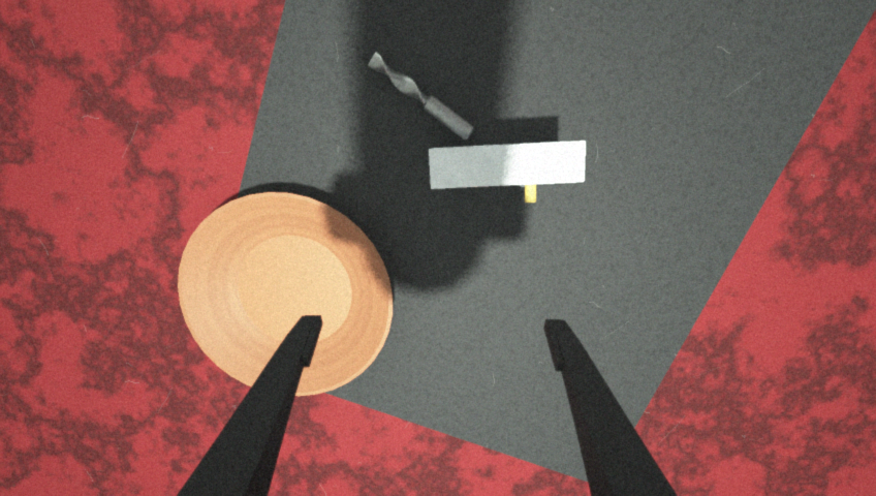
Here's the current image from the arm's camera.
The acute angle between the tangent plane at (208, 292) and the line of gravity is 56°.
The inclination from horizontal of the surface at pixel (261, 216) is 34°.
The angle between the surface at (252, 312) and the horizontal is 1°.
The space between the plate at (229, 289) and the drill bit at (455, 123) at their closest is 9.5cm.
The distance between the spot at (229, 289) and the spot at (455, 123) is 22.2cm.
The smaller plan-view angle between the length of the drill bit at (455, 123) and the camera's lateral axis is 36°.
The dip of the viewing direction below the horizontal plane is 76°.
